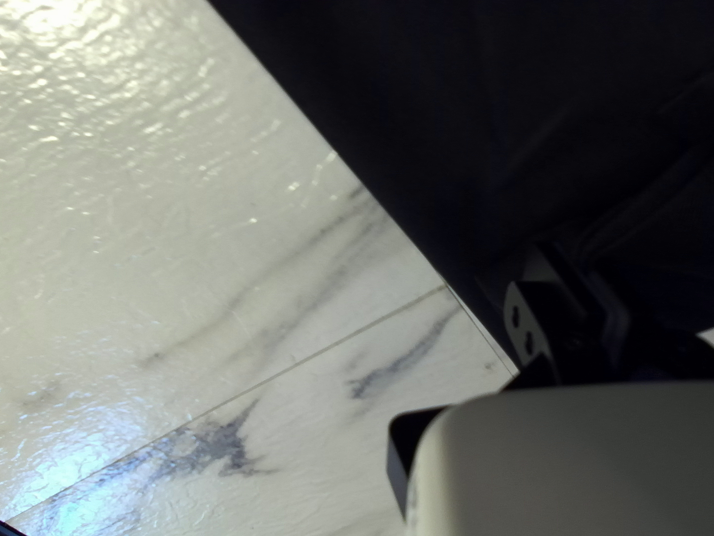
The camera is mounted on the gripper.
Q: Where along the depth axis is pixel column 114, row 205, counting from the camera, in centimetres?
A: Approximately 19.9 cm
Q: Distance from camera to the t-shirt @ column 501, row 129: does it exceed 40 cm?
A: Nope
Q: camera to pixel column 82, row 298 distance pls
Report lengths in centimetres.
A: Approximately 22.2 cm
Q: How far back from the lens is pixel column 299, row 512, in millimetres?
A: Approximately 300 mm
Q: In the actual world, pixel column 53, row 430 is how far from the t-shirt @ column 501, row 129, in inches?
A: Approximately 10.2 in
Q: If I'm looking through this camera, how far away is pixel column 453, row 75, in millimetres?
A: Approximately 170 mm
